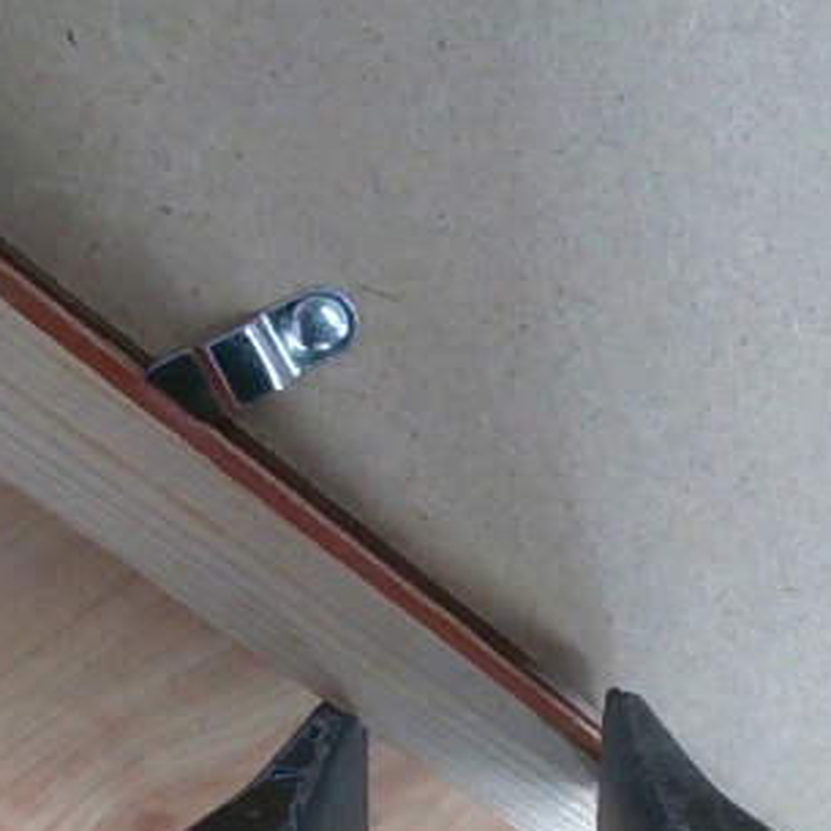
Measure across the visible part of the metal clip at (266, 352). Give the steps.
Actual size ~ 2.2 cm
Edges: (175, 398), (356, 308)
Apparent size = sqrt((356 - 175)**2 + (398 - 308)**2) = 202 px
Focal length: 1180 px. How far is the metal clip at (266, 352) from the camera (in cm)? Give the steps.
Distance from the camera = focal length * actual size / apparent size = 1180 * 2.2 / 202 = 12.9 cm
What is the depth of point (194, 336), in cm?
12.6
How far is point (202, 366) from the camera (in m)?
0.125
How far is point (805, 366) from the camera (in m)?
0.141
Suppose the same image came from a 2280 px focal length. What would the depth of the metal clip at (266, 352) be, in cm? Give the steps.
Distance from the camera = focal length * actual size / apparent size = 2280 * 2.2 / 202 = 24.8 cm
